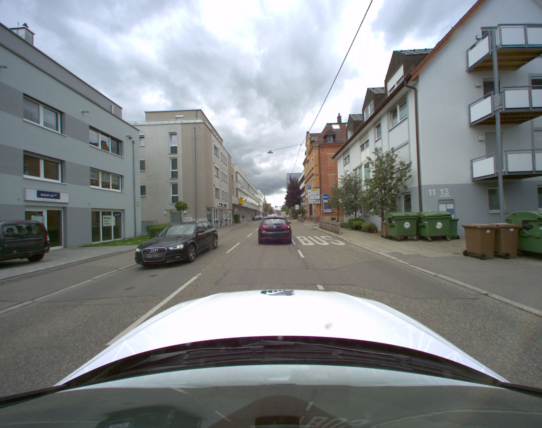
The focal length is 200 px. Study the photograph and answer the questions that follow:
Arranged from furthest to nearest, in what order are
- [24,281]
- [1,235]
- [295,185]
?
[295,185] → [1,235] → [24,281]

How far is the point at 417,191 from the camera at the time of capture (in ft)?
36.9

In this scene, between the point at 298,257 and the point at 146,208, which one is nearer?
the point at 298,257

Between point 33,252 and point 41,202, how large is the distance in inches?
189

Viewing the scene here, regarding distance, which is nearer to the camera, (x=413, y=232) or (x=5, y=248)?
(x=5, y=248)

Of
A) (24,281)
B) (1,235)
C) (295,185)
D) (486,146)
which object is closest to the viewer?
(24,281)

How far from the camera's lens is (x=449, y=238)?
9750 millimetres

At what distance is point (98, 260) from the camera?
26.1 ft

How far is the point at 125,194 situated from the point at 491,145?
24.1 m

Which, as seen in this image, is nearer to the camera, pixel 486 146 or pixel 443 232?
pixel 443 232

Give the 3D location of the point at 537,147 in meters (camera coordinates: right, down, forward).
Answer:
(13.79, -3.38, 10.66)

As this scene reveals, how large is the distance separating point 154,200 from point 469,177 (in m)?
26.1

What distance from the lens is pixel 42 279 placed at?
18.5 feet

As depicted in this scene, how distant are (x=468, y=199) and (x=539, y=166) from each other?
270 cm

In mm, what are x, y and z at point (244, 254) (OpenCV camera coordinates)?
(-1188, 1615, 8018)

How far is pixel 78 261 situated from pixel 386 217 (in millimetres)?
13879

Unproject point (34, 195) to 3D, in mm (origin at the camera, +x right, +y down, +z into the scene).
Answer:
(-11929, -861, 10080)

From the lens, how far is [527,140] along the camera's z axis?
10.6 m

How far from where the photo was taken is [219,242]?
10565mm

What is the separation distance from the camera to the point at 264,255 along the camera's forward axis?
7.53 metres

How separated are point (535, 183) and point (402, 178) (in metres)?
6.14

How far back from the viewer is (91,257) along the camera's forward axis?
8.41 m

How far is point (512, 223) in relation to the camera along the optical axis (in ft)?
20.7
